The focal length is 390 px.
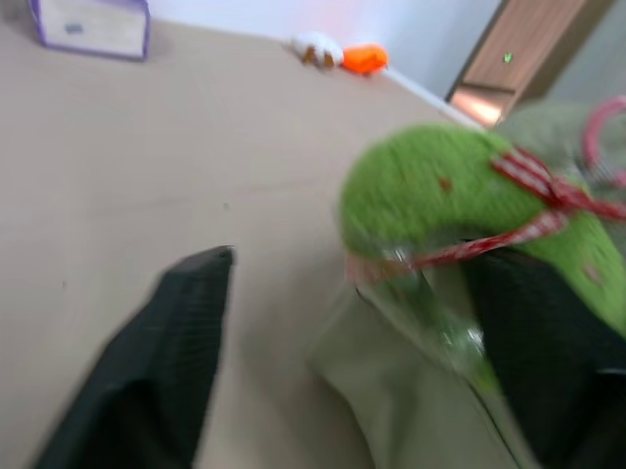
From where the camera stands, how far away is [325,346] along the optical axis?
0.586ft

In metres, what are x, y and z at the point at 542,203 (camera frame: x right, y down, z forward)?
(0.058, -0.008, 0.097)

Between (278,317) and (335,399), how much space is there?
5.2cm

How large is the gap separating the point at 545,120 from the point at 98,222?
216 mm

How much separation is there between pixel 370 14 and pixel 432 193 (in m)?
0.837

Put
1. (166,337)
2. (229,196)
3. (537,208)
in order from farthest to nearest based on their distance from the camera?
(229,196)
(537,208)
(166,337)

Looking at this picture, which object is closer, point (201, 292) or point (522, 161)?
point (201, 292)

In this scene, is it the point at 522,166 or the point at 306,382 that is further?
the point at 306,382

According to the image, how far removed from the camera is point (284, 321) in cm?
20.5

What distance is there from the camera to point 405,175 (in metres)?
0.101

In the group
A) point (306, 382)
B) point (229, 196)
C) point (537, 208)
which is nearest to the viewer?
point (537, 208)

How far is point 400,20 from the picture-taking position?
85.5 cm

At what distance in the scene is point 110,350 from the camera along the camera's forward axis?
63mm

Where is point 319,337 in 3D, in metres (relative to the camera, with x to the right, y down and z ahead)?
(0.003, 0.050, 0.187)

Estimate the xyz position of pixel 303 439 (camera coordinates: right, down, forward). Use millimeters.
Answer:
(-4, 86, 160)

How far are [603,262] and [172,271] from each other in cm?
10.4

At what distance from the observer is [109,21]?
37.5 centimetres

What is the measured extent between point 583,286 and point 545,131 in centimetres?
5.0

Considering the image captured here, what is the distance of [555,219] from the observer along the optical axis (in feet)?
0.313

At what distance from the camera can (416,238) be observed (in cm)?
10.0

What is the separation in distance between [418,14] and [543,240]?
946mm

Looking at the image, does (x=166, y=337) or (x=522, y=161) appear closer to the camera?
(x=166, y=337)

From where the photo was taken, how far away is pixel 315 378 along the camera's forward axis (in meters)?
0.185
